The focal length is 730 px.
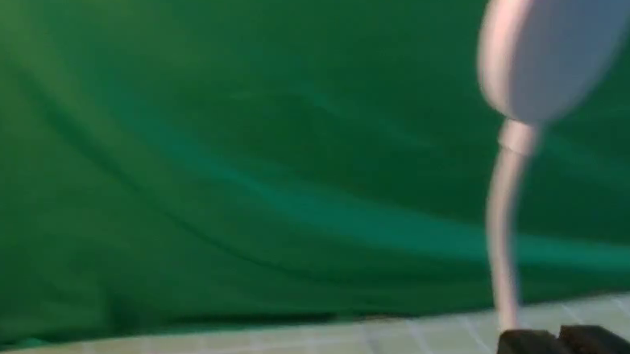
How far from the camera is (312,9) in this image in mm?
561

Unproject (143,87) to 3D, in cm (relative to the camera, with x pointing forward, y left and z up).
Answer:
(57.2, 13.5, 7.1)

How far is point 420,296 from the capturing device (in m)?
0.650

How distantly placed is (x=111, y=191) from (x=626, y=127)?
1.424 feet

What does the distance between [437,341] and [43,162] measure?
0.359m

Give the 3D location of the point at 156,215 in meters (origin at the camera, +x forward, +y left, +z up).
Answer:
(0.608, 0.134, -0.032)

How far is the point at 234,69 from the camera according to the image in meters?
0.573

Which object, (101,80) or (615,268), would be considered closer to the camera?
(101,80)

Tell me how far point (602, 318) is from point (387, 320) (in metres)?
0.181

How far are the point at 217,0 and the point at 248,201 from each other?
16.6cm

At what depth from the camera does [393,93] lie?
592mm

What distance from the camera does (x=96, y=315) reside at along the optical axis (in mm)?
633

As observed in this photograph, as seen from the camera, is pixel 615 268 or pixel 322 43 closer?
pixel 322 43

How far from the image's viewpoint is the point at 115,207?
60.4cm

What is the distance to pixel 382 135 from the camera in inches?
23.83

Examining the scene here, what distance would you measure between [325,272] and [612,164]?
26.3 centimetres

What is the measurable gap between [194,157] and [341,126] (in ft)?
0.403

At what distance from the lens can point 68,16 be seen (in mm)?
550

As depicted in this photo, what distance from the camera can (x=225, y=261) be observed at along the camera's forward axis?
632 millimetres

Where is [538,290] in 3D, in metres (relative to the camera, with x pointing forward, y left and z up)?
(0.661, -0.200, -0.102)
